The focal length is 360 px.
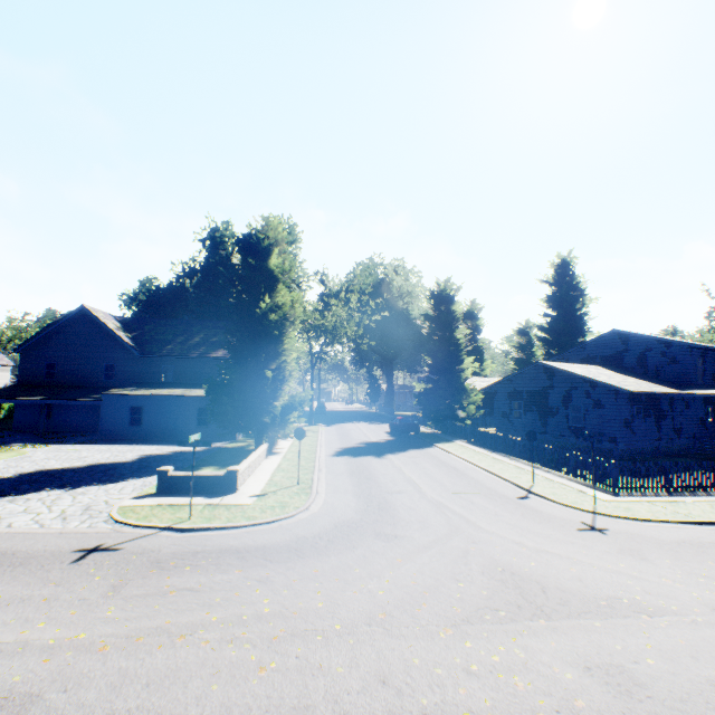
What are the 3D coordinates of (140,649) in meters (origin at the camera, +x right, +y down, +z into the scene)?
(-3.28, 4.41, 5.39)

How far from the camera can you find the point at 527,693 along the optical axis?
15.6 ft

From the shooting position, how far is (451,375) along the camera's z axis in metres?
34.3

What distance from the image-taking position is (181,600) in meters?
6.67

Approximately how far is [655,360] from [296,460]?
3042cm

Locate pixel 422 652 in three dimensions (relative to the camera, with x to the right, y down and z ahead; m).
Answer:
(1.00, 4.51, 5.46)

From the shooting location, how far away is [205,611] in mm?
6340

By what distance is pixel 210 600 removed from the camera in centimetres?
668

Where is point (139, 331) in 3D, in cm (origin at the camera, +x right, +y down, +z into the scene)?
(-2182, -262, 3572)

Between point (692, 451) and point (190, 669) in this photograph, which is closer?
point (190, 669)

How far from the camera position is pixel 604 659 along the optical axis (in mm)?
5402

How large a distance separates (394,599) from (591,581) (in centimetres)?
439

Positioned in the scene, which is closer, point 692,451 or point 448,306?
point 692,451

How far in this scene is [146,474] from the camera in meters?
16.4

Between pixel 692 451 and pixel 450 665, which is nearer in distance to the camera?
pixel 450 665

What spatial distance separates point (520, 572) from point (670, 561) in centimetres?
406

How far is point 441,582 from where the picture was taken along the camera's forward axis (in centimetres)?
749

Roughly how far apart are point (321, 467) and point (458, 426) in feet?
57.0

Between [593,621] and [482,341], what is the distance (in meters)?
60.9

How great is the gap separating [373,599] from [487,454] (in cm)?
1870

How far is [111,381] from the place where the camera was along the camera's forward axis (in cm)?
3228

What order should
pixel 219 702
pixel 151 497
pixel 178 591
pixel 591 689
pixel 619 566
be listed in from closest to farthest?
pixel 219 702 < pixel 591 689 < pixel 178 591 < pixel 619 566 < pixel 151 497

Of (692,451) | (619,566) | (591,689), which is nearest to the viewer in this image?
(591,689)
